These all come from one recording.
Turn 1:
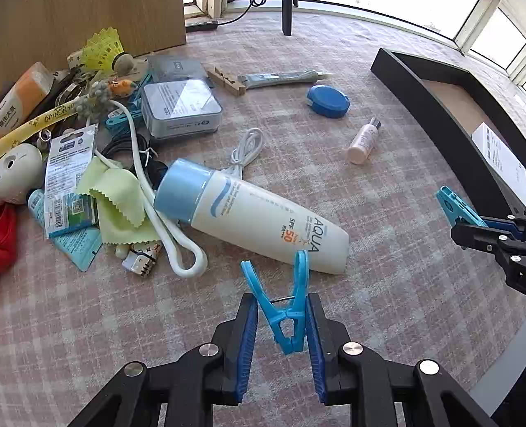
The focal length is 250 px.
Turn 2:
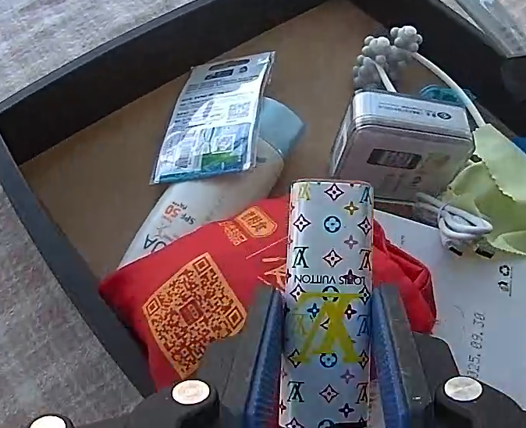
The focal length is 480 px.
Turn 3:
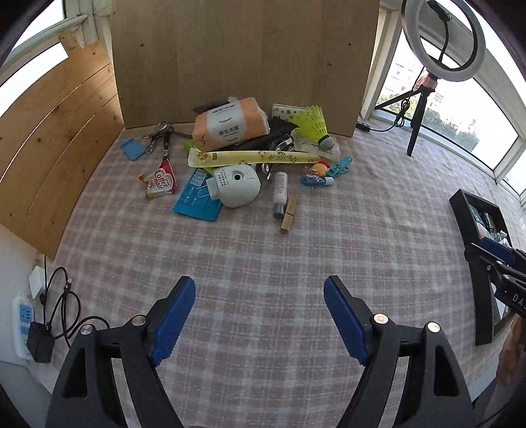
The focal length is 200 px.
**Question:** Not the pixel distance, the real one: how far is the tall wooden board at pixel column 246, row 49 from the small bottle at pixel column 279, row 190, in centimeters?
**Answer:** around 27.1 centimeters

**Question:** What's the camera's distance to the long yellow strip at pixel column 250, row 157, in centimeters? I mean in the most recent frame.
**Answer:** around 25.7 centimeters

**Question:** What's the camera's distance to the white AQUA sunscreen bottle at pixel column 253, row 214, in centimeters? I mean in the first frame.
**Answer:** around 16.0 centimeters

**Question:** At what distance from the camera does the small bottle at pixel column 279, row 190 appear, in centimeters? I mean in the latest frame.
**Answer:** around 27.7 centimeters

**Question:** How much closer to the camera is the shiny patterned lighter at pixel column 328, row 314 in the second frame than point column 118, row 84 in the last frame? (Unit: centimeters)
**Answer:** 17.8 centimeters

